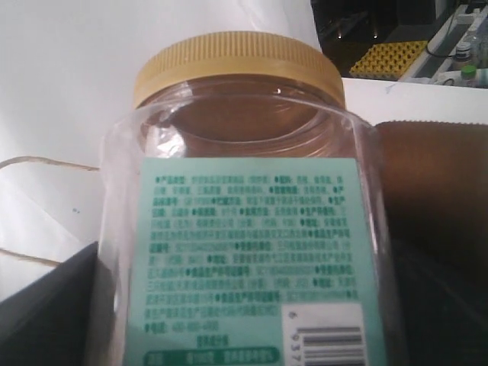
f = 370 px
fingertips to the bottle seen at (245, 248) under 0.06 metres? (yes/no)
Yes.

